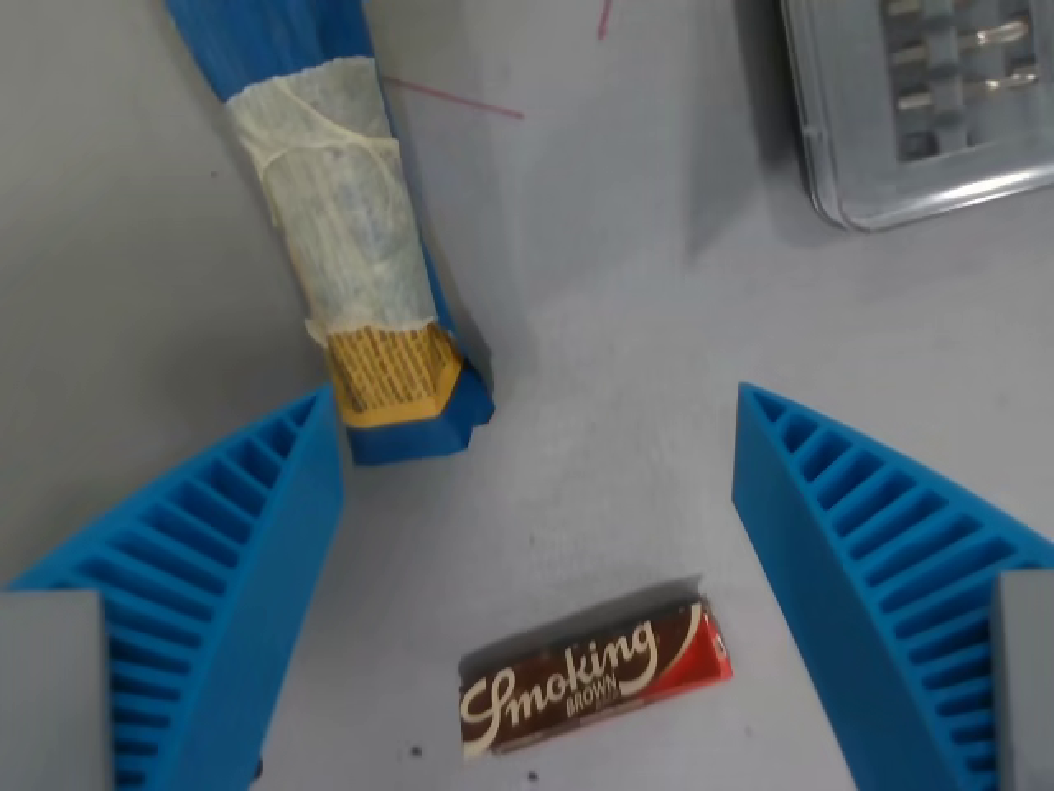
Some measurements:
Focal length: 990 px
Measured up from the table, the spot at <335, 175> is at 0.03 meters.
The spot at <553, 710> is 0.02 meters above the table.
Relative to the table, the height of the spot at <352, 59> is 0.03 meters.
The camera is 0.24 meters above the table.
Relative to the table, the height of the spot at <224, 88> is 0.03 meters.
